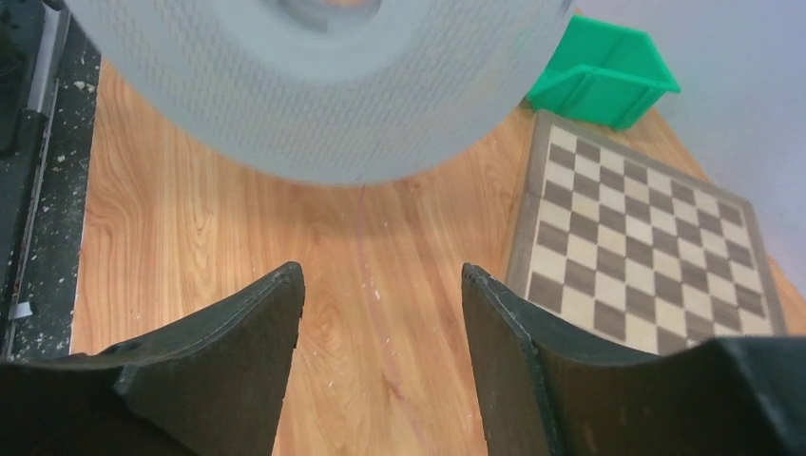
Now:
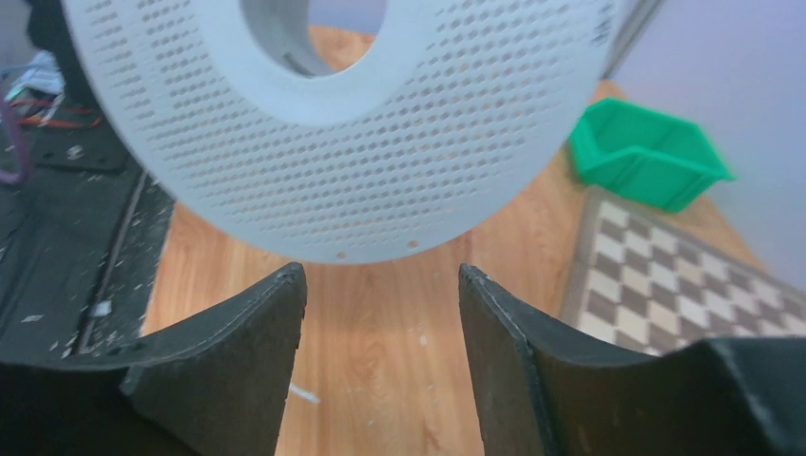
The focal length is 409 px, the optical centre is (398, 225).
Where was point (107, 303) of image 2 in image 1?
[27, 303]
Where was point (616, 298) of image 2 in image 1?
[566, 227]
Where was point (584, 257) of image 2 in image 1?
[534, 188]
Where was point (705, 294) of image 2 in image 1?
[651, 211]
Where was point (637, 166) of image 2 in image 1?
[585, 86]
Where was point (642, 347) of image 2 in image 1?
[592, 272]
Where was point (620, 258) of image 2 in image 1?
[569, 185]
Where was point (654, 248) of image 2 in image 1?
[602, 170]
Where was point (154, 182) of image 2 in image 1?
[60, 159]
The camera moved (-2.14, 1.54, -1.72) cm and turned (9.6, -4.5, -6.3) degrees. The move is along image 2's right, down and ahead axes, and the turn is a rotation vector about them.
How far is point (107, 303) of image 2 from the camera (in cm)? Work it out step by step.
Match in image 1: (27, 303)
Lens distortion: small
With the camera's turn undone = (27, 303) rotated by (-9.6, 4.5, 6.3) degrees = (60, 330)
Parallax in x = 60 − 107 = -47 px
Pixels from centre = 60 − 398 = -338 px
Depth = (focal length × move right − pixels from centre × move ahead) / parallax = (409 × (-2.14) − (-338) × (-1.72)) / (-47) = (-875.26 − 581.36) / (-47) = -1456.62 / (-47) = 31.0 cm
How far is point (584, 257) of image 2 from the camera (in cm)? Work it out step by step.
Match in image 1: (534, 188)
Lens distortion: small
With the camera's turn undone = (534, 188) rotated by (-9.6, 4.5, 6.3) degrees = (571, 274)
Parallax in y = 274 − 257 = 17 px
Pixels from centre = 274 − 225 = 49 px
Depth = (focal length × move down − pixels from centre × move ahead) / parallax = (409 × 1.54 − 49 × (-1.72)) / 17 = (629.86 − (-84.28)) / 17 = 714.14 / 17 = 42.0 cm
